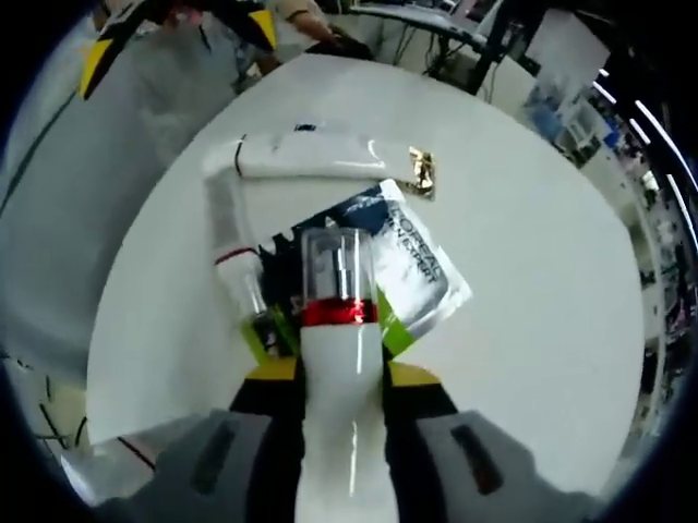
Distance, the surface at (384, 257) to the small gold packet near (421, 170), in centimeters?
Approx. 10.5 cm
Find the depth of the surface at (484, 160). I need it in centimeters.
Approx. 23.3 cm
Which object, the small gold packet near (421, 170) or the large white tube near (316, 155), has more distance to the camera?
The small gold packet
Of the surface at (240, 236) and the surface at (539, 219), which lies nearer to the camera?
The surface at (240, 236)
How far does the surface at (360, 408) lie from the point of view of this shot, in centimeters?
Approx. 8.9 cm
